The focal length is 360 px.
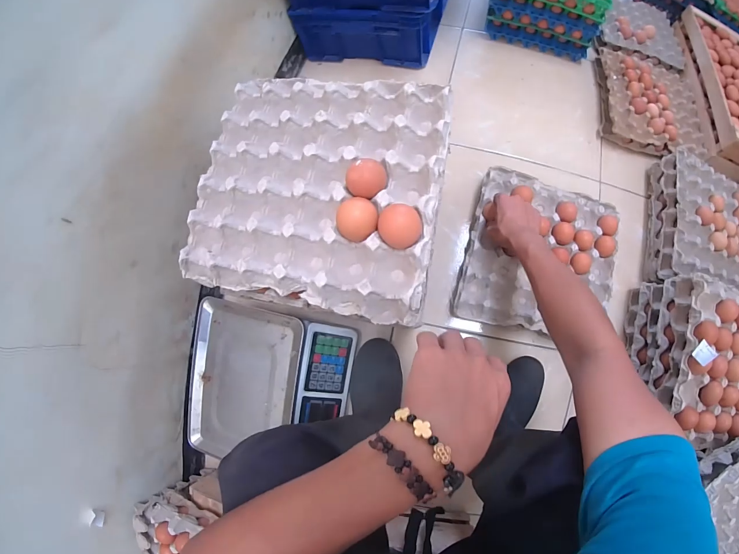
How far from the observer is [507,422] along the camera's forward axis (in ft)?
1.811

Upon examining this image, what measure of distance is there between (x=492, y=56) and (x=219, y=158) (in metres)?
0.756

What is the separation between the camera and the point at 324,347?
0.665m

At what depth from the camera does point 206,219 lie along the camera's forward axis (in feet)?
1.336

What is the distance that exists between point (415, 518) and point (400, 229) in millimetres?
494

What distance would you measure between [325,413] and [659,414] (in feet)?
1.930

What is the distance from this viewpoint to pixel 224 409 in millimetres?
638

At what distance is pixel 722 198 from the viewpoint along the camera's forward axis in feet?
1.570

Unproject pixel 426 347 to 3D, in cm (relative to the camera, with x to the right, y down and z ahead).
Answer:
(4.2, 5.3, 26.3)

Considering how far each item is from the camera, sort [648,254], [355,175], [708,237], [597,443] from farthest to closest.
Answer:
[648,254]
[708,237]
[355,175]
[597,443]

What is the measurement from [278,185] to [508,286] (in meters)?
0.439

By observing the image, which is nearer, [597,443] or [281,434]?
[597,443]

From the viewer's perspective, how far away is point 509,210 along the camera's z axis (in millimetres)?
530

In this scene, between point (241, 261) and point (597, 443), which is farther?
point (241, 261)

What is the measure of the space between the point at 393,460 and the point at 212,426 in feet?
1.968

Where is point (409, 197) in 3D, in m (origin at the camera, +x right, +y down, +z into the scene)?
(0.044, -0.091, 0.397)

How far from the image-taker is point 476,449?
0.637ft

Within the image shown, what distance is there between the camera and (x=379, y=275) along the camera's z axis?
38.5 centimetres

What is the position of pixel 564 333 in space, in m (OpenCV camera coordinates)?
(0.211, 0.062, 0.343)

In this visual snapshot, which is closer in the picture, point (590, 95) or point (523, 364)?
point (523, 364)

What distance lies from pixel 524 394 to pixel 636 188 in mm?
572

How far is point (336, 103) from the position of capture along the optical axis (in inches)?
16.14

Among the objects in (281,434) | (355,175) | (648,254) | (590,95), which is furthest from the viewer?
(590,95)
